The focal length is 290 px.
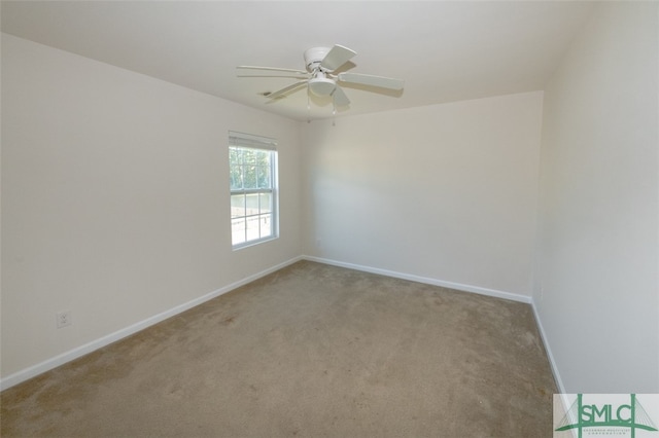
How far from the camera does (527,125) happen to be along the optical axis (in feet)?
10.1

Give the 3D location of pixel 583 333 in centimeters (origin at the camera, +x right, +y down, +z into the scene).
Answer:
(141, 64, 160)

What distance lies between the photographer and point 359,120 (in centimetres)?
412

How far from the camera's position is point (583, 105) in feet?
5.67

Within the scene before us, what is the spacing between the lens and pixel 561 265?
2.06 metres

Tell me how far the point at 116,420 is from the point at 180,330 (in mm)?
1004

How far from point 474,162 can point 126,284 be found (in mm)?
3841

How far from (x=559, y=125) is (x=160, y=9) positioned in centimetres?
286

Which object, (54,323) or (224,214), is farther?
(224,214)

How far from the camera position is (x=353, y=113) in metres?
4.02

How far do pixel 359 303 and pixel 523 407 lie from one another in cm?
174

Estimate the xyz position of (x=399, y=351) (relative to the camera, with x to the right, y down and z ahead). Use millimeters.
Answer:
(579, 1102, 2395)

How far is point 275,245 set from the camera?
4383 millimetres

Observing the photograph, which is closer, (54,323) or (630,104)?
(630,104)

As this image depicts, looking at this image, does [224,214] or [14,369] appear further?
[224,214]

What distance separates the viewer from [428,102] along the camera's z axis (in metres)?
3.43

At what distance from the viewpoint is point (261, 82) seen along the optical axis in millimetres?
2721

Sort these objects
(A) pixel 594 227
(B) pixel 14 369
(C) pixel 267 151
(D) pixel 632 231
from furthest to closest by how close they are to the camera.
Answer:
(C) pixel 267 151 > (B) pixel 14 369 > (A) pixel 594 227 > (D) pixel 632 231

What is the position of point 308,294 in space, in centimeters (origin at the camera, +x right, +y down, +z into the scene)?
(-26, 93, 353)

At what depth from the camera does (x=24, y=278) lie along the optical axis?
1.99 meters

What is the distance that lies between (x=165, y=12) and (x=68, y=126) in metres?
1.24

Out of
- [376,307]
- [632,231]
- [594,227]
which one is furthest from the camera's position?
[376,307]

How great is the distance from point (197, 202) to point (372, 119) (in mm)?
2521
